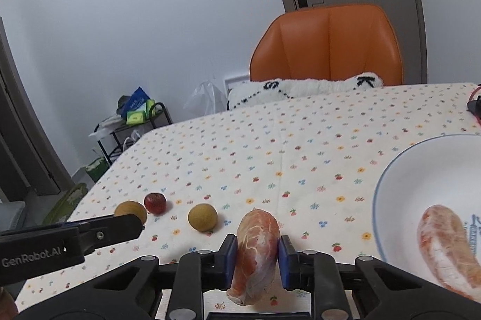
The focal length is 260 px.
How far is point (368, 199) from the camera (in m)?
0.218
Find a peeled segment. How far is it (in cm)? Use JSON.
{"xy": [258, 233], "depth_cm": 13.5}
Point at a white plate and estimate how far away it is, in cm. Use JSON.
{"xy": [457, 172], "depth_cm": 18.5}
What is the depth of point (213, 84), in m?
1.662
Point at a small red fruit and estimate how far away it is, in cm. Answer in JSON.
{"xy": [154, 202], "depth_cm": 26.9}
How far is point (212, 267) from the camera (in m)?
0.097
